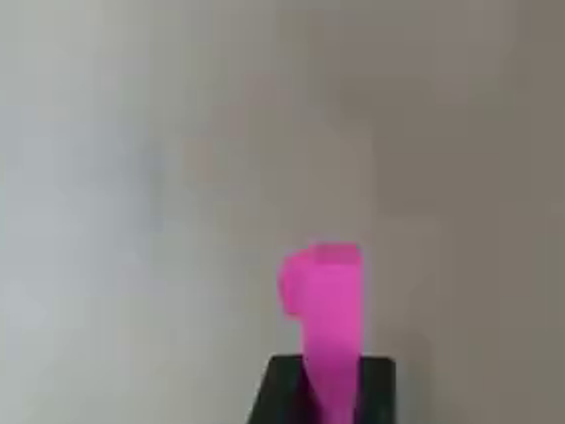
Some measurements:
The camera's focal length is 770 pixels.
In this image, the depth of the spot at pixel (138, 245) is roughly 0.223 metres.
In this image, the depth of the spot at pixel (293, 417) is roughly 0.135 metres.
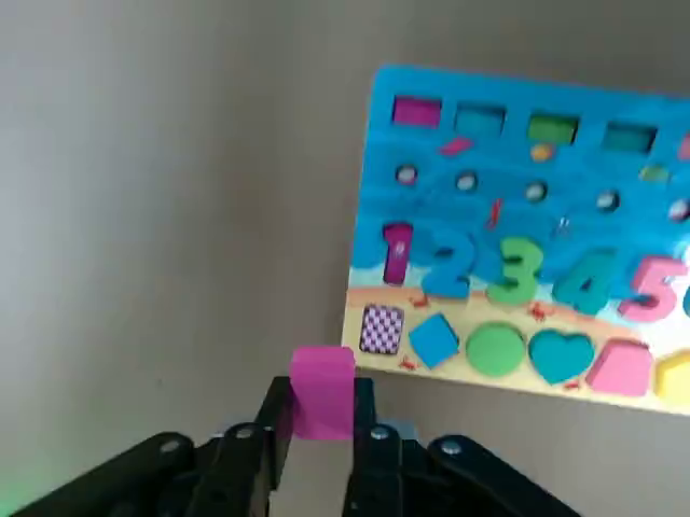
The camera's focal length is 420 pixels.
In this image, the depth of the spot at pixel (528, 471) is roughly 0.285 metres.
In this image, the depth of the spot at pixel (134, 52) is roughly 0.221 metres.
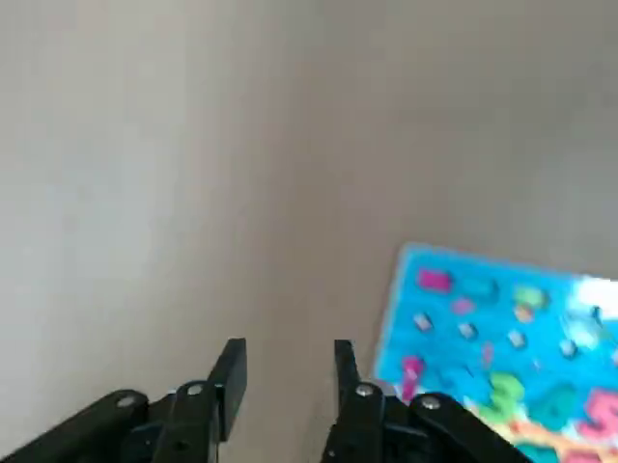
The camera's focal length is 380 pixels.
In this image, the depth of the spot at pixel (521, 219) is roughly 0.255 metres.
In this image, the depth of the spot at pixel (274, 41) is roughly 0.236 metres.
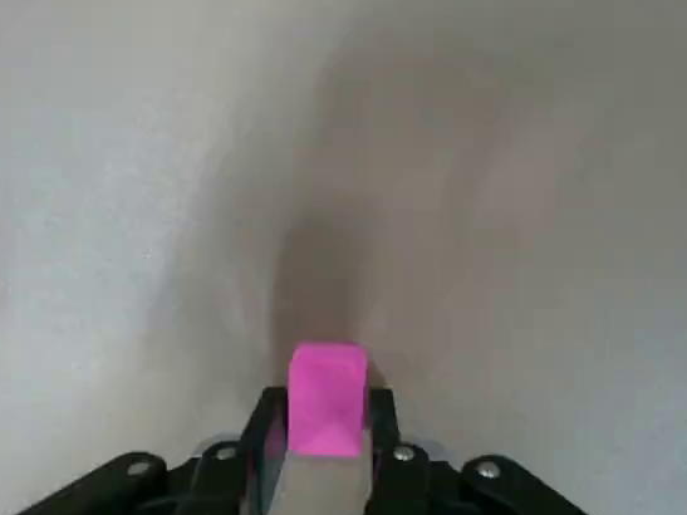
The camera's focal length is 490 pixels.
In this image, the depth of the spot at pixel (671, 256) is roughly 0.139 metres.
In this image, the depth of the spot at pixel (217, 307) is roughly 0.154 metres.
